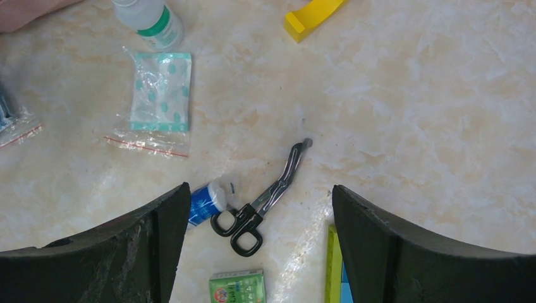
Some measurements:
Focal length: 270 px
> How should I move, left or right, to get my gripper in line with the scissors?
left
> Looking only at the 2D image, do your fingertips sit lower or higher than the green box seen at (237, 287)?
higher
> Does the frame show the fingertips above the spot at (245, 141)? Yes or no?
no
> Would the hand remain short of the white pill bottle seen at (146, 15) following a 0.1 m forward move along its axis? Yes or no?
yes
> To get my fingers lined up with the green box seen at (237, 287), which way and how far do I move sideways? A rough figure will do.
0.03 m to the left
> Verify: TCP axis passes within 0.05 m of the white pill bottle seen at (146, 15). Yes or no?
no
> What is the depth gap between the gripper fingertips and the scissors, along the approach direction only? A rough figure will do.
0.06 m
